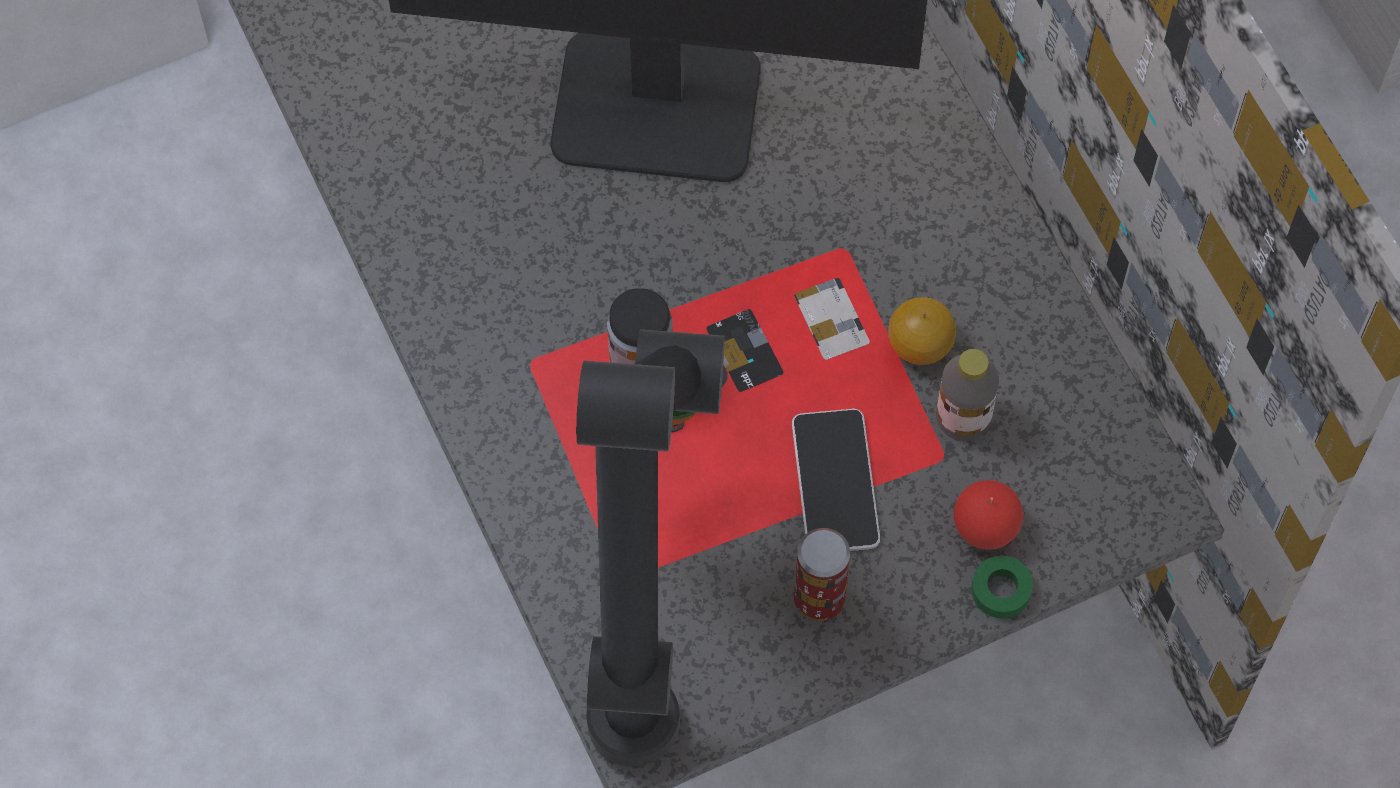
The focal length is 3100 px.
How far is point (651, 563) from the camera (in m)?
2.816
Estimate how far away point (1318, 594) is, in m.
4.157
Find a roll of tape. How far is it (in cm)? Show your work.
Position in the image: (1006, 570)
Endpoints: (1002, 556), (1002, 617)
Apparent span = 617 - 556 = 61 px
True span: about 6.5 cm
Depth = focal length * true span / apparent span = 3100 * 6.5 / 61 = 330.3 cm
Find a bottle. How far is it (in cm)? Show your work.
Position in the image: (967, 396)
Endpoints: (940, 390), (995, 399)
Apparent span = sqrt((995 - 940)^2 + (399 - 390)^2) = 56 px
True span: about 5.7 cm
Depth = focal length * true span / apparent span = 3100 * 5.7 / 56 = 315.5 cm
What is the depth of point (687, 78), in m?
3.465
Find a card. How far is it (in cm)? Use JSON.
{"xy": [746, 350], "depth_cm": 333.5}
